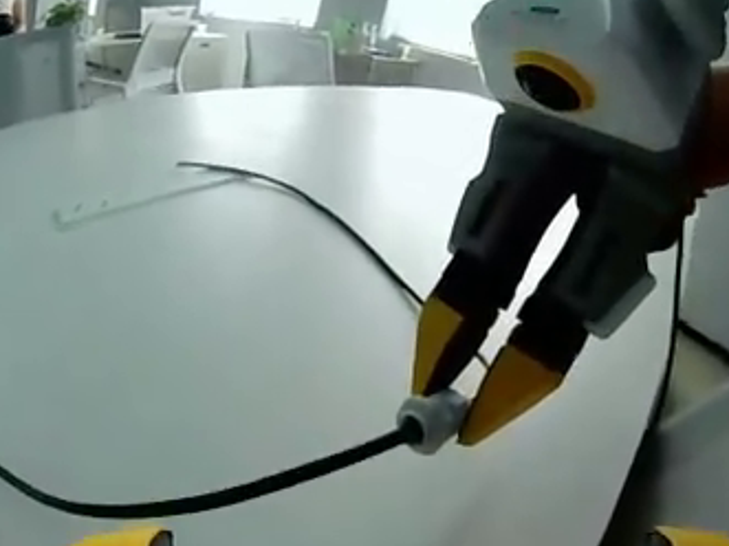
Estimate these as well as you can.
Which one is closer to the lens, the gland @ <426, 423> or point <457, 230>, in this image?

the gland @ <426, 423>

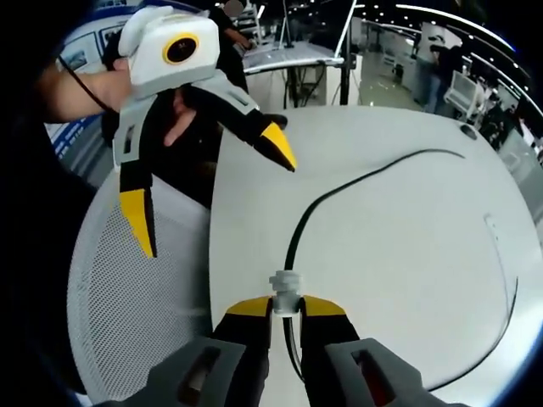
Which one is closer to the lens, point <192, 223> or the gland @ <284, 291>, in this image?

the gland @ <284, 291>

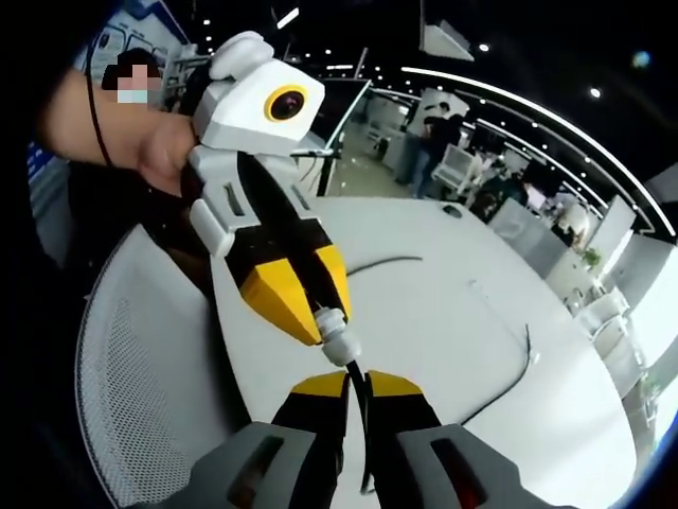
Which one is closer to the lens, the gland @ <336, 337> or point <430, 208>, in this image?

the gland @ <336, 337>

